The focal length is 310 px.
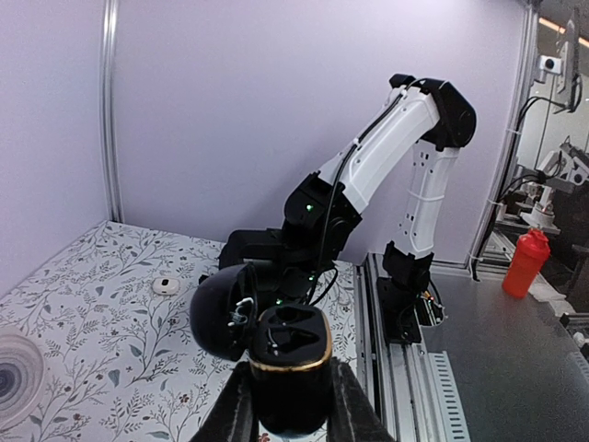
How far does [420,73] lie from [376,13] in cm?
16.1

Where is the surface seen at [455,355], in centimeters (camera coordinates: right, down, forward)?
(29.3, 24.9, 47.4)

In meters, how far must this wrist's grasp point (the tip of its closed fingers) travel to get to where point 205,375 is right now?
0.388

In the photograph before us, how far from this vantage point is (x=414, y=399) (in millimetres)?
392

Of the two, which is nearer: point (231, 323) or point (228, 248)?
point (231, 323)

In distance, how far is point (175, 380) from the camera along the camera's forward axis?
15.46 inches

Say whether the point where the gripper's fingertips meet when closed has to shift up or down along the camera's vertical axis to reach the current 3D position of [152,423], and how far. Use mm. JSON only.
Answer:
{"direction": "down", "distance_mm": 218}

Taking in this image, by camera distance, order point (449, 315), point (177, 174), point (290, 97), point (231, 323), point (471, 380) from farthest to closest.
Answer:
1. point (177, 174)
2. point (290, 97)
3. point (449, 315)
4. point (471, 380)
5. point (231, 323)

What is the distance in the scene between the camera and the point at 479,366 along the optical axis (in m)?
0.447

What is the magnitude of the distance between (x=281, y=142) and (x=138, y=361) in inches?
21.06

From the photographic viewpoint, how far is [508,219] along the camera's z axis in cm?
108.8

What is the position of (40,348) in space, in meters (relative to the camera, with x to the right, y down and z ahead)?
(-0.420, 0.220, 0.375)

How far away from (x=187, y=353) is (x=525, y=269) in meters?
0.753

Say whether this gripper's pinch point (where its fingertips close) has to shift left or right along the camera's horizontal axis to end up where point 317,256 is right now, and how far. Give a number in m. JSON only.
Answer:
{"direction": "right", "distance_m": 0.031}

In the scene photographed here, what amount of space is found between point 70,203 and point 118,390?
51.4 cm

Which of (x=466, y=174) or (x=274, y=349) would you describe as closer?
(x=274, y=349)

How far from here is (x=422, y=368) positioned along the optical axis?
1.473 feet

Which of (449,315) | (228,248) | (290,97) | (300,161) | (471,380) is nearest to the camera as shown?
(228,248)

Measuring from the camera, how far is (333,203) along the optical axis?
361 millimetres

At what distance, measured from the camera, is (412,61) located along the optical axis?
589 mm

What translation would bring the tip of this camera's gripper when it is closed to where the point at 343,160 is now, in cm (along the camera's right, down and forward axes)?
(6.2, -11.8, 27.2)

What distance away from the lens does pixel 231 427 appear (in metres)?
0.061

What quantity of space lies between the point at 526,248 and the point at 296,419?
0.764m

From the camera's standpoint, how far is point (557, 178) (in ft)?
1.956

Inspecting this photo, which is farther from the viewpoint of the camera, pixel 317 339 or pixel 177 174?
pixel 177 174

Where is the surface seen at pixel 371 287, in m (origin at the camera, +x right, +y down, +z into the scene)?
(0.173, 0.154, 0.656)

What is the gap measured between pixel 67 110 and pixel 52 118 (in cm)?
5.0
